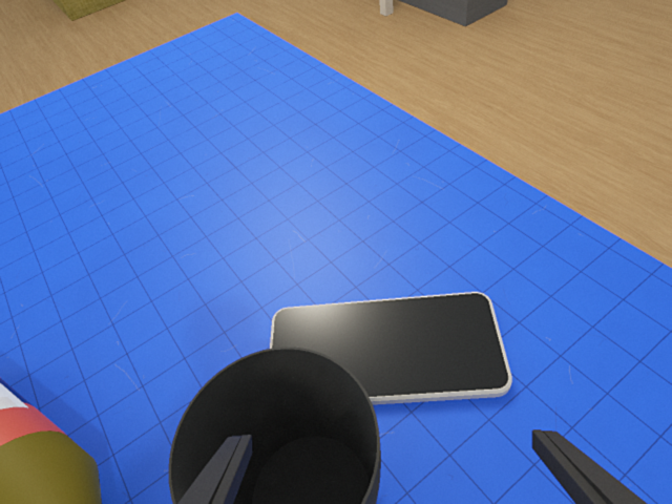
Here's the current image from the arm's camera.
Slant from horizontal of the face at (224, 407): 86°
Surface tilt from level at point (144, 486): 0°
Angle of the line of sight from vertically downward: 41°
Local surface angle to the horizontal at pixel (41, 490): 42°
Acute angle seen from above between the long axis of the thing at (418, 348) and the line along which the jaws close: 0°
